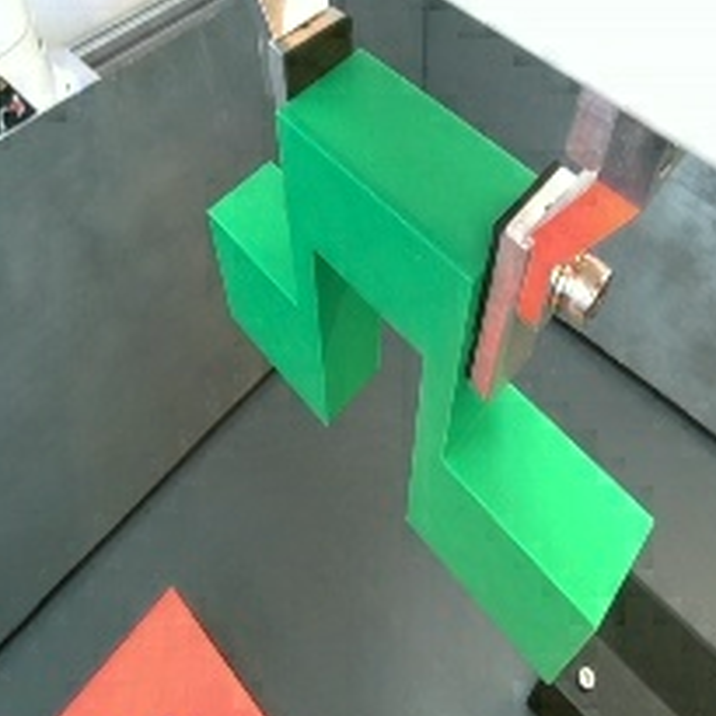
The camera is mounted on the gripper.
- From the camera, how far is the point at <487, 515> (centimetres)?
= 15.7
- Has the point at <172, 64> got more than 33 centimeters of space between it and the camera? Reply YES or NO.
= YES
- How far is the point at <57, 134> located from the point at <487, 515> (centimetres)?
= 36.1
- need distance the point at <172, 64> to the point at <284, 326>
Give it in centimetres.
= 29.1
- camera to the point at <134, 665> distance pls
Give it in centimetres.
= 30.3
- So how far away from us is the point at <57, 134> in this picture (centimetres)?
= 37.8
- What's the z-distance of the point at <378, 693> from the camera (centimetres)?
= 34.7
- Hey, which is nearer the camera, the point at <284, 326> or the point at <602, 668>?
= point at <284, 326>
